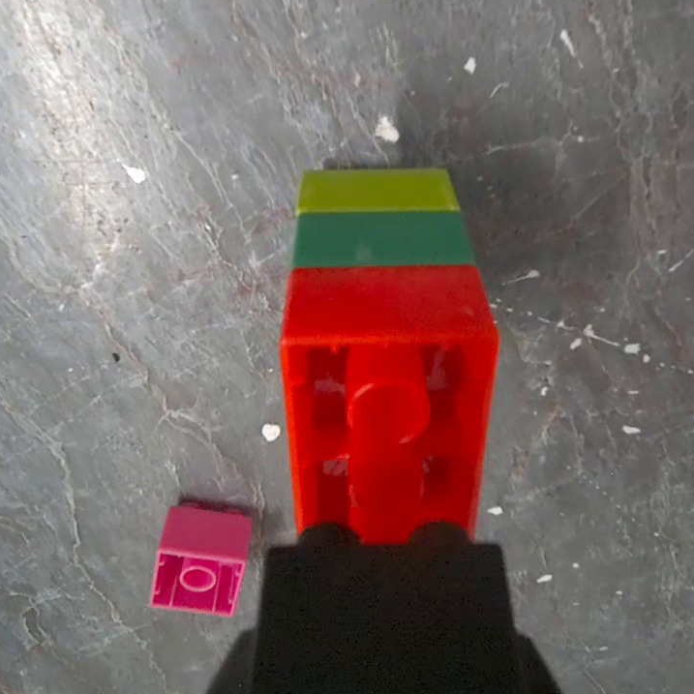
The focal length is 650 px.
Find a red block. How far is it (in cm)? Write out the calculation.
Position in the image: (387, 332)
Edge pixels: (286, 406), (490, 403)
Size in the image = √((490 − 286)² + (406 − 403)²) = 204 px
Real size ≈ 3.0 cm
Distance from the camera = focal length × real size / size in the image = 650 × 3.0 / 204 = 9.6 cm
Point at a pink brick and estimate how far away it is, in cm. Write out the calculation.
Position in the image: (207, 538)
Edge pixels: (195, 611), (209, 509)
Size in the image = √((209 − 195)² + (611 − 509)²) = 103 px
Real size ≈ 3.8 cm
Distance from the camera = focal length × real size / size in the image = 650 × 3.8 / 103 = 24.0 cm
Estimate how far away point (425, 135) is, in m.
0.180
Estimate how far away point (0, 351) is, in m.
0.208
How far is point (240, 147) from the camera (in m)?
0.179
